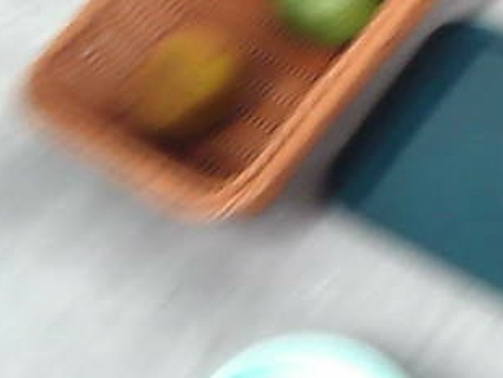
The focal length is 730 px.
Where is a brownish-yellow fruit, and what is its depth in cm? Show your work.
Position in the image: (183, 85)
Edge pixels: (141, 131), (232, 40)
Size in the image = √((232 − 141)² + (131 − 40)²) = 129 px
Actual size ≈ 8.2 cm
Distance from the camera = focal length × actual size / size in the image = 730 × 8.2 / 129 = 46.4 cm
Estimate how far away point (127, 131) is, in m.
0.493
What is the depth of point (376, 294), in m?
0.403
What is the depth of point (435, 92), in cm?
45.2
